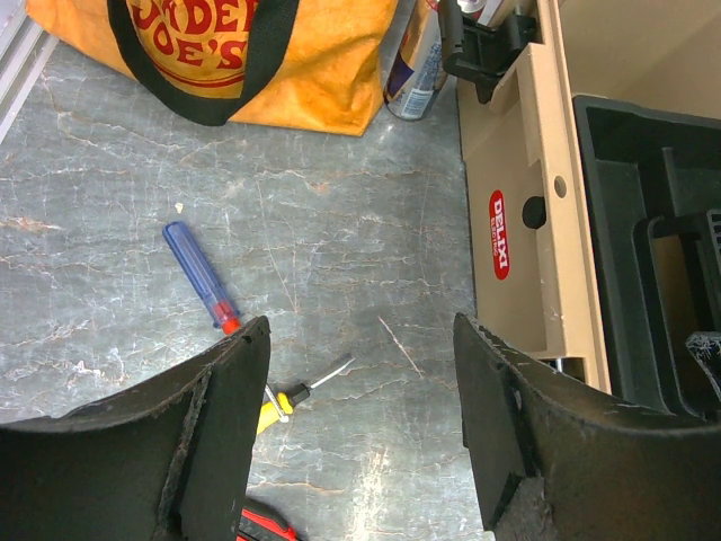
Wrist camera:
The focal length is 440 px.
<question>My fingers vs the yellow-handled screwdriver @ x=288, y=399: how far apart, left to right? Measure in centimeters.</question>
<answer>Left 6.2 cm.</answer>
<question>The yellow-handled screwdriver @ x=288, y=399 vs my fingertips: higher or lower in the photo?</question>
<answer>Lower.</answer>
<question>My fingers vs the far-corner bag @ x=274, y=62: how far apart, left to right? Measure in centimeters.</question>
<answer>Left 6.8 cm.</answer>
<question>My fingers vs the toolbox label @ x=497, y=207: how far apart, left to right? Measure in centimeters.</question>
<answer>Right 11.5 cm.</answer>
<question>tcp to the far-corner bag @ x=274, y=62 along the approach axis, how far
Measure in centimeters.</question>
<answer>Around 25.7 cm.</answer>
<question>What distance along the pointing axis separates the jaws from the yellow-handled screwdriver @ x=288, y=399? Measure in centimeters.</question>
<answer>Around 7.3 cm.</answer>
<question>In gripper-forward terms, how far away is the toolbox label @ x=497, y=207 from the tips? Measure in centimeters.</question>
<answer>Around 20.6 cm.</answer>
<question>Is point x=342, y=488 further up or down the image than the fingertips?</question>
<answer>Down.</answer>
